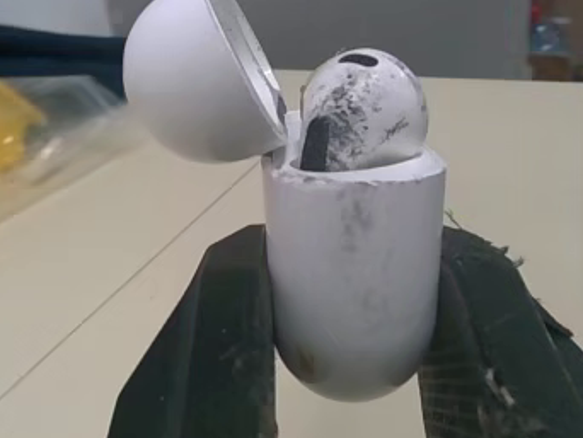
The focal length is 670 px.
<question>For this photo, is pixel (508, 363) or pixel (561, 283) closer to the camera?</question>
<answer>pixel (508, 363)</answer>
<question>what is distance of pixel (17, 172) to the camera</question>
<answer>51.9 cm</answer>
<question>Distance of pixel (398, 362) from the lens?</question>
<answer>7.6 cm</answer>
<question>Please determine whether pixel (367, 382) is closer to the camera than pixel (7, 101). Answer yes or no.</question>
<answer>yes</answer>
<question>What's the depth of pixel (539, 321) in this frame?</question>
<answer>6.9 cm</answer>
